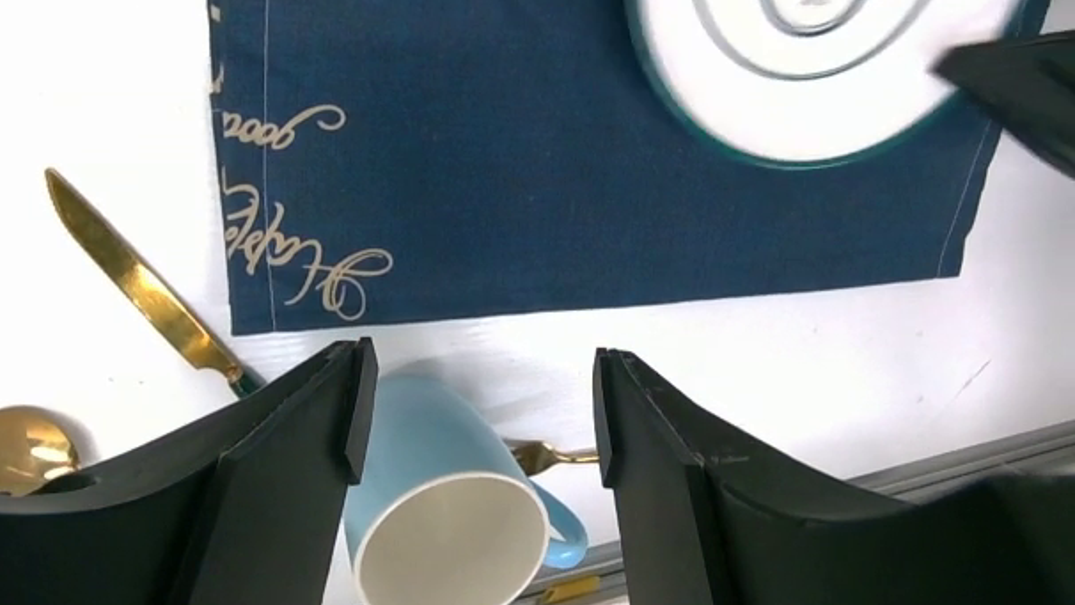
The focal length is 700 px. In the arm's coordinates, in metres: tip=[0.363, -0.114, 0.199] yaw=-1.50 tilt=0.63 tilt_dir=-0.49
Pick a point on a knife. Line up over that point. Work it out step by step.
Knife: pixel (91, 231)
Spot straight below the gripper: (347, 183)
Error right in the picture ≈ -0.105 m
Error up in the picture ≈ -0.013 m
Picture right, in the arm's axes = (cos(yaw), sin(yaw)) = (cos(-1.50), sin(-1.50)) = (0.071, -0.997)
Picture up, in the arm's axes = (-sin(yaw), cos(yaw)) = (0.997, 0.071)
Move = error right · picture right + error up · picture up = -0.105 · (0.071, -0.997) + (-0.013) · (0.997, 0.071) = (-0.020, 0.104) m
New position = tip + move = (0.363, -0.114) + (-0.020, 0.104) = (0.343, -0.010) m
Distance to move = √((-0.020)² + 0.104²) = 0.106 m
Lined up before the move (within 0.02 m)? 0.106 ≥ 0.02, so no
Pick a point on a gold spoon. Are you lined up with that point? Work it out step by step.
Gold spoon: pixel (20, 449)
Spot straight below the gripper: (347, 183)
Error right in the picture ≈ -0.152 m
Error up in the picture ≈ -0.111 m
Picture right, in the arm's axes = (cos(yaw), sin(yaw)) = (cos(-1.50), sin(-1.50)) = (0.071, -0.997)
Picture up, in the arm's axes = (-sin(yaw), cos(yaw)) = (0.997, 0.071)
Move = error right · picture right + error up · picture up = -0.152 · (0.071, -0.997) + (-0.111) · (0.997, 0.071) = (-0.121, 0.144) m
New position = tip + move = (0.363, -0.114) + (-0.121, 0.144) = (0.242, 0.030) m
Distance to move = √((-0.121)² + 0.144²) = 0.188 m
Lined up (within 0.02 m)? 0.188 ≥ 0.02, so no
